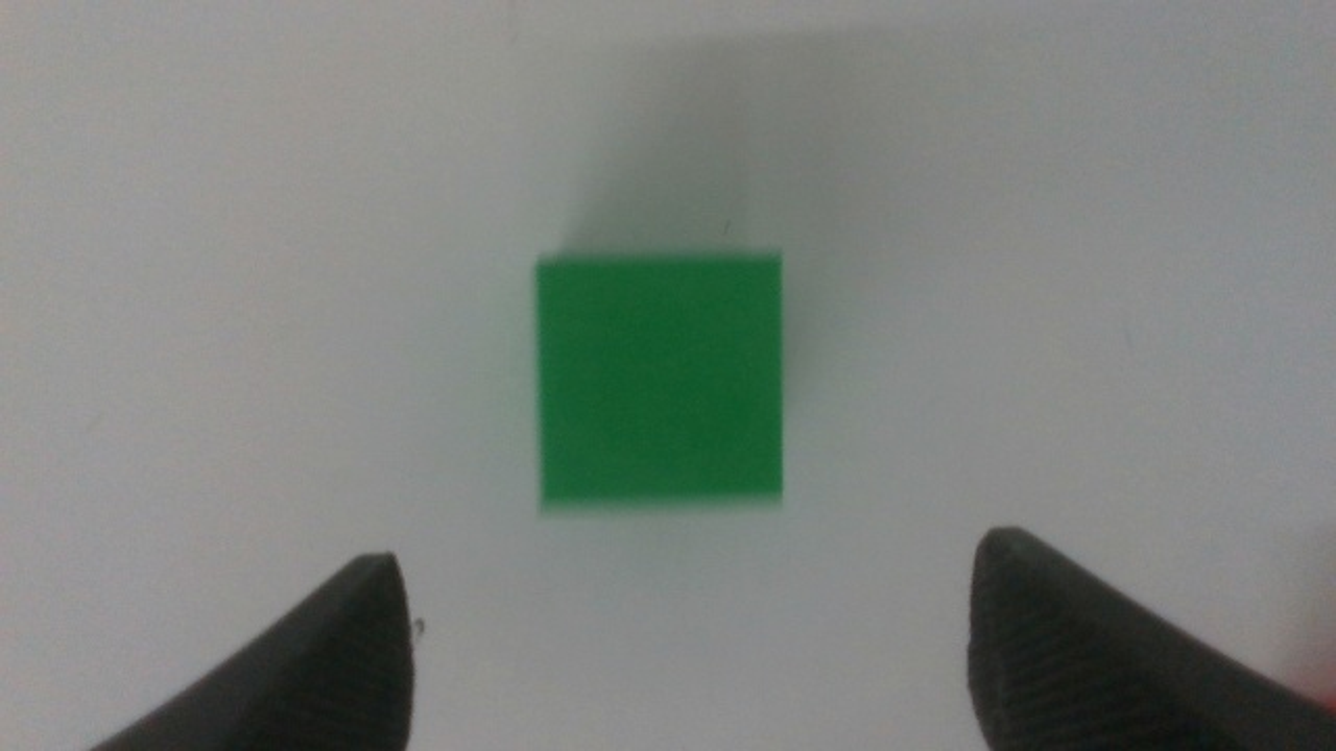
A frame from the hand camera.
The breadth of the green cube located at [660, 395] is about 46 mm.
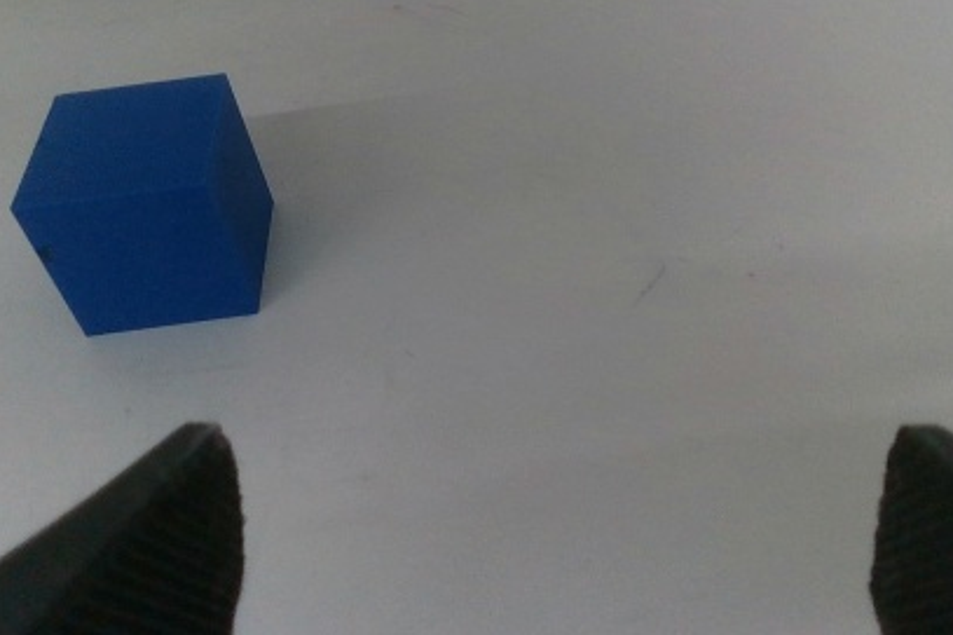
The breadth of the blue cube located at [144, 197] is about 74 mm.
